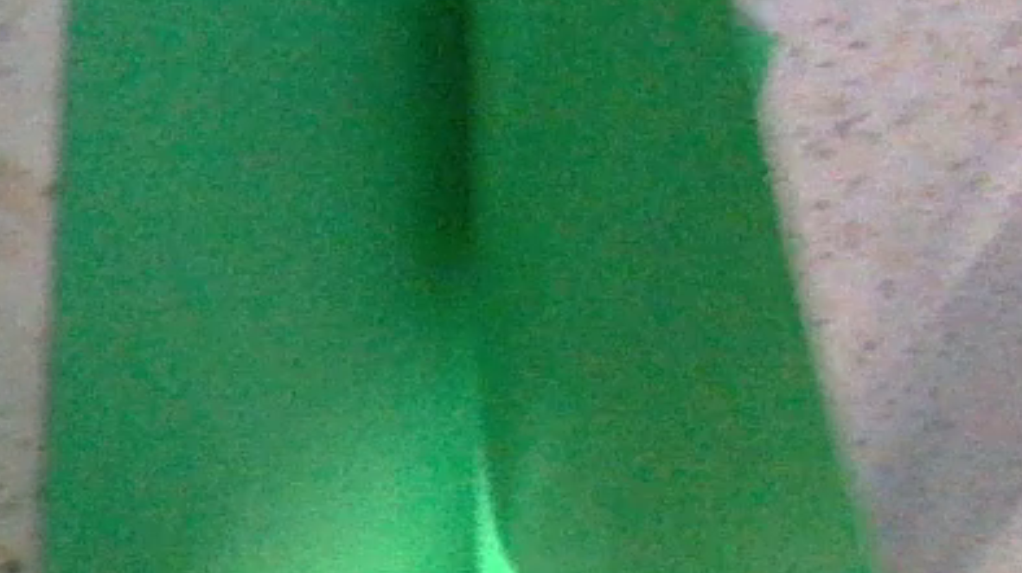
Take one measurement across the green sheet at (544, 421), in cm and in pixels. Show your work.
Physical span ≈ 6.3 cm
Edges: (49, 448), (821, 406)
Apparent span = √((821 - 49)² + (448 - 406)²) = 773 px
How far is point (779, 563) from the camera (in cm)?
8.2
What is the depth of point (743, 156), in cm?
7.3
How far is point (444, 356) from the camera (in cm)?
11.3
